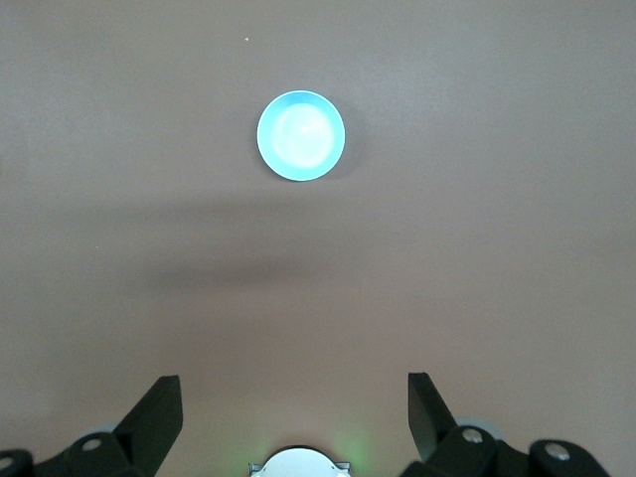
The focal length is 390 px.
Question: i need the depth for the blue bowl
Use mm.
Answer: Roughly 563 millimetres.

Question: What does the blue bowl measure across in mm?
Answer: Maybe 124 millimetres.

